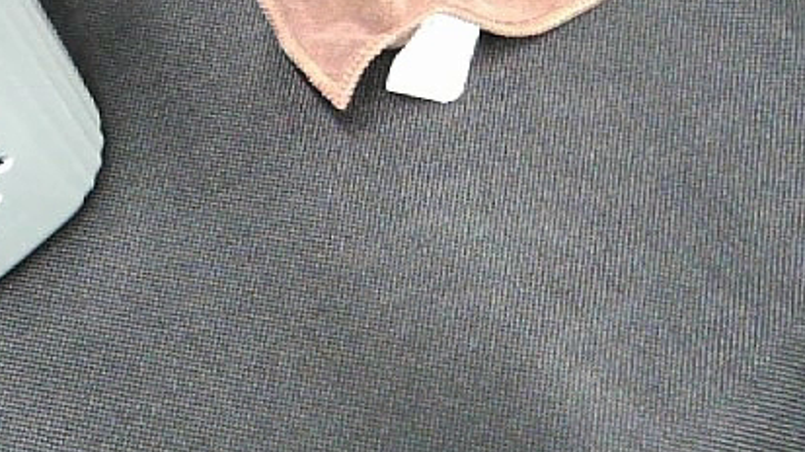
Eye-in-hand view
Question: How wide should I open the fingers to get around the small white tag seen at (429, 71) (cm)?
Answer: 2.5 centimetres, roughly.

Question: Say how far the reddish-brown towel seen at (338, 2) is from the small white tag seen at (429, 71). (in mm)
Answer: 48 millimetres

